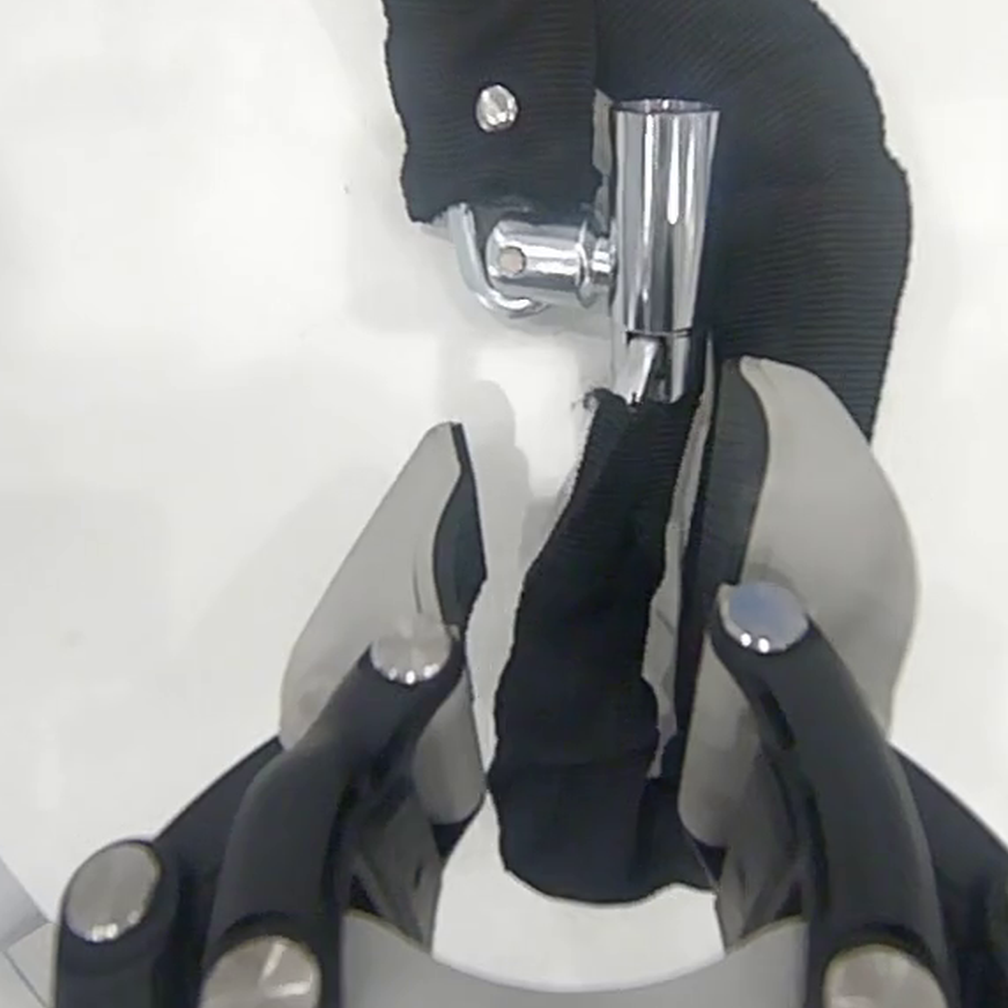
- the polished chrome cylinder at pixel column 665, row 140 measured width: 1.4 cm
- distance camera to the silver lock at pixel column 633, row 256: 13.3 cm
